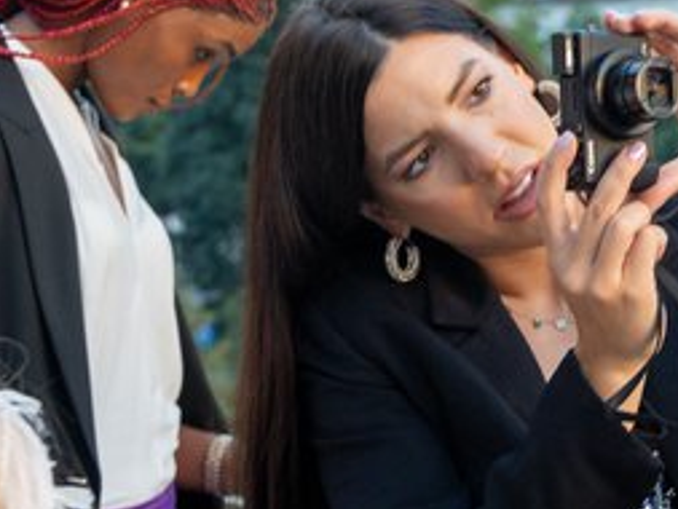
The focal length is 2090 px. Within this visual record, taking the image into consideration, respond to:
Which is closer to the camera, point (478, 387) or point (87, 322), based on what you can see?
point (478, 387)

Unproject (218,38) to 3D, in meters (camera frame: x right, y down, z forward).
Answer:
(-0.18, -0.33, 3.20)

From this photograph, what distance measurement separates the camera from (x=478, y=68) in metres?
2.32

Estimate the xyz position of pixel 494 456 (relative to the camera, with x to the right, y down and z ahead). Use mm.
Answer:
(162, 211, 2182)

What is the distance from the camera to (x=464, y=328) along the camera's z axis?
2266 millimetres

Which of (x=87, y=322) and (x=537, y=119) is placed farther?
(x=87, y=322)

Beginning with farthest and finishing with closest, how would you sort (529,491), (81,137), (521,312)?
1. (81,137)
2. (521,312)
3. (529,491)

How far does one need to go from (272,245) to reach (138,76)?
0.82 metres

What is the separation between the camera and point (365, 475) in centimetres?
221

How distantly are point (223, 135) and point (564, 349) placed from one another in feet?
119

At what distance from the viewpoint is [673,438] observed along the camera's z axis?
2.17 metres

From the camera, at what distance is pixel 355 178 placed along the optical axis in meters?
2.33

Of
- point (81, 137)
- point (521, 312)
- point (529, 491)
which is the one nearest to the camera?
point (529, 491)

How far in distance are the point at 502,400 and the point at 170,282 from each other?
0.96 m

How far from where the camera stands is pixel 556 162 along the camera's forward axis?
2.06 metres

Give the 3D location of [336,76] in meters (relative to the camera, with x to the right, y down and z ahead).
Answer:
(0.00, -0.20, 2.33)

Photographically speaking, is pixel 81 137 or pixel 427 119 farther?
pixel 81 137

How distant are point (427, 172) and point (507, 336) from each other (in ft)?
0.65

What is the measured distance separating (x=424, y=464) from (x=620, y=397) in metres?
0.28

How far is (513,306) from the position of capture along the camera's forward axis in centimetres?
235

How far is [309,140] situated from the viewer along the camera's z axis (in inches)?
93.0

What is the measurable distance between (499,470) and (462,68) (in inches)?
19.9

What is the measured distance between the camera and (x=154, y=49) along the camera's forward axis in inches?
123
